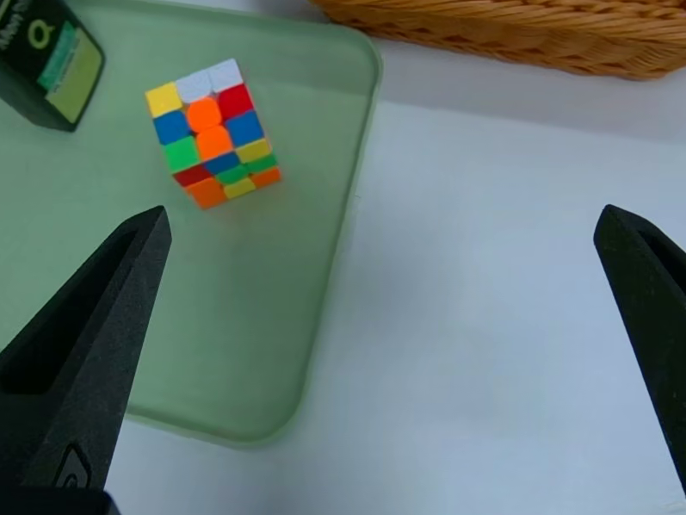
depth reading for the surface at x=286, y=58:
0.374 meters.
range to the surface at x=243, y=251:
0.340 meters.
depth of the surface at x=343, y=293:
0.330 meters.
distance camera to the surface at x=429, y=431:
0.306 meters.
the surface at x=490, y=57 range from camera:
0.365 meters.
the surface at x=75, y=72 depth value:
0.351 meters.
